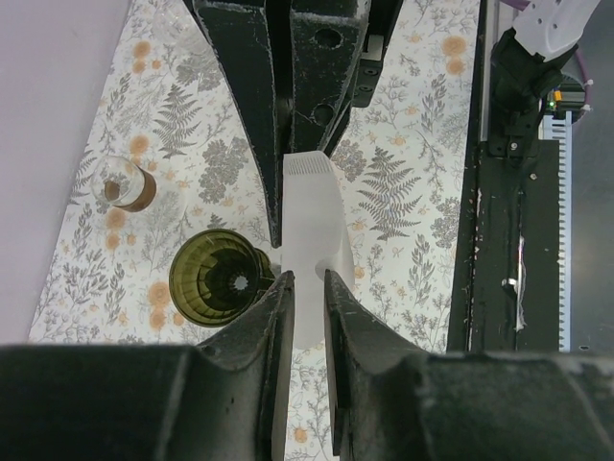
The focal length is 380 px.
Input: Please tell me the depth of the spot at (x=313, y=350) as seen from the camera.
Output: The spot at (x=313, y=350) sits about 22.3 inches away.
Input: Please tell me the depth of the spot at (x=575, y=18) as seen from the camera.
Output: The spot at (x=575, y=18) sits about 15.7 inches away.
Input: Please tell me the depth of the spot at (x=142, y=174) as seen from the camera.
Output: The spot at (x=142, y=174) sits about 22.6 inches away.
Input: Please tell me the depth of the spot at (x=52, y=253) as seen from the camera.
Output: The spot at (x=52, y=253) sits about 27.5 inches away.
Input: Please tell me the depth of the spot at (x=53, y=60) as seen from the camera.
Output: The spot at (x=53, y=60) sits about 26.2 inches away.
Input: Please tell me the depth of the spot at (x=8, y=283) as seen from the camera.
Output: The spot at (x=8, y=283) sits about 24.7 inches away.
